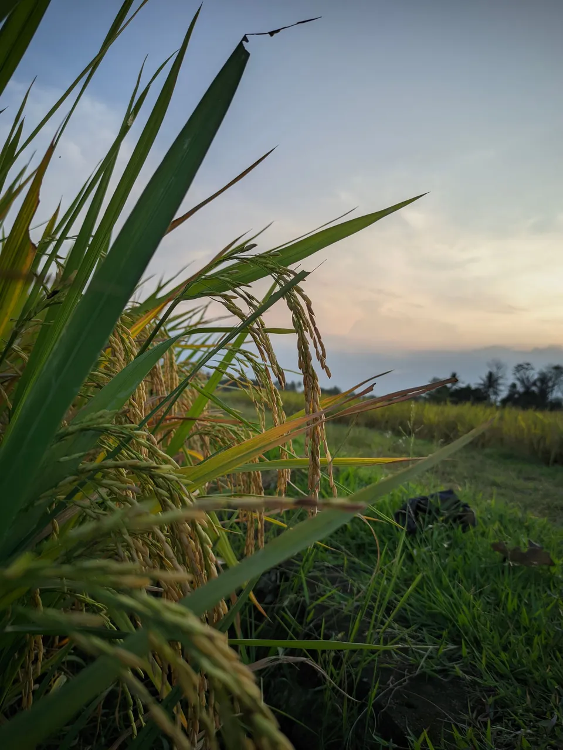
The dark object on ground seen at column 436, row 511 is at a depth of 2.16 m.
Lengthwise, the dark object on ground seen at column 436, row 511 comes in at around 0.27 m.
